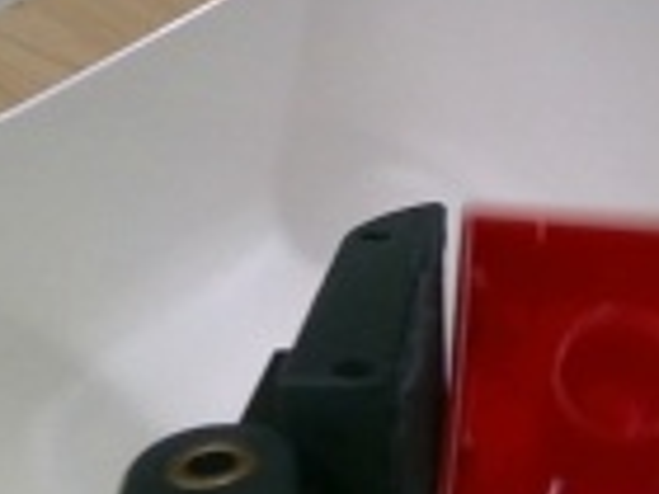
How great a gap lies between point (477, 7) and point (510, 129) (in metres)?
0.041

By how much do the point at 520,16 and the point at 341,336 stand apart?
0.666ft

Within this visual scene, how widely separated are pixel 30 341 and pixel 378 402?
216 mm

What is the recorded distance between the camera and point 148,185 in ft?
0.915

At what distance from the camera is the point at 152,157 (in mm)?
275

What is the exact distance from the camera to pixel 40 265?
0.267 metres

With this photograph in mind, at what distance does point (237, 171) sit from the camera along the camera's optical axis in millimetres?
300

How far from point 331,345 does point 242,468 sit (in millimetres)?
12

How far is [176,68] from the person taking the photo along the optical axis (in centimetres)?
26.5

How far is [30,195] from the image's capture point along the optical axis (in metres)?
0.255

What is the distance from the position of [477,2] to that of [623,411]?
19.8cm

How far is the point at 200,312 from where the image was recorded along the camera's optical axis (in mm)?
304

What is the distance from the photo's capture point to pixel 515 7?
0.864 ft

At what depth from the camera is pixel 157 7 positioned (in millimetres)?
406

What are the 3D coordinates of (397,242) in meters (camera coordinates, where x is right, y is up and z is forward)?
(0.007, 0.000, 0.094)

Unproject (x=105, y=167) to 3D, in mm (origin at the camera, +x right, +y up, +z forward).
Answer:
(-53, 20, 266)

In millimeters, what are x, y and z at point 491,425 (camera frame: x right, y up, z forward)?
(15, -16, 91)
